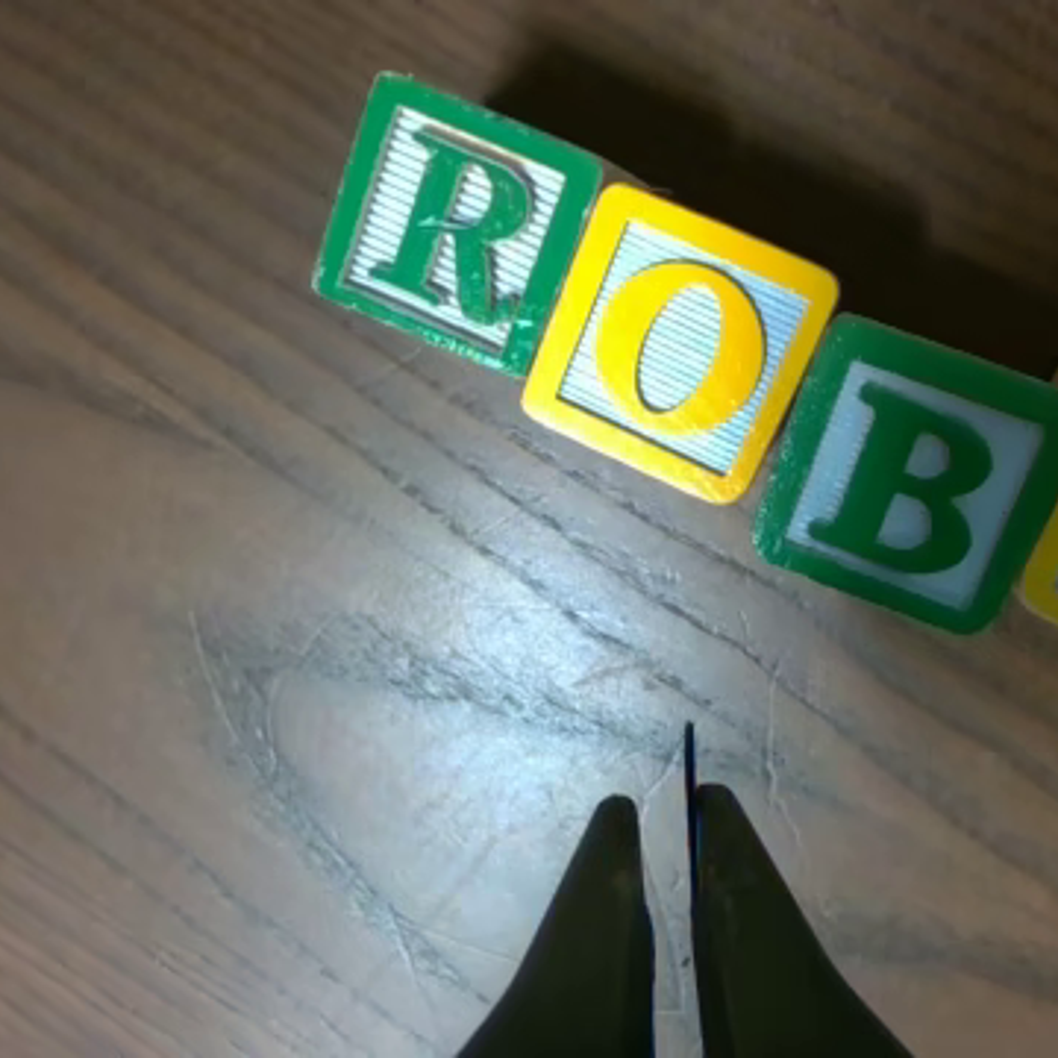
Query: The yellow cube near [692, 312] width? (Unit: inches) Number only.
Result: 1.1
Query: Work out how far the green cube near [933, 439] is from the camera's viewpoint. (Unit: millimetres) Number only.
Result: 106
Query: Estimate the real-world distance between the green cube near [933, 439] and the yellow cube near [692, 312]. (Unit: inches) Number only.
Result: 1.2
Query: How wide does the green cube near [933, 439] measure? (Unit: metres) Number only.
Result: 0.030
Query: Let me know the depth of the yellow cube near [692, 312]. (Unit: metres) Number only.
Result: 0.109
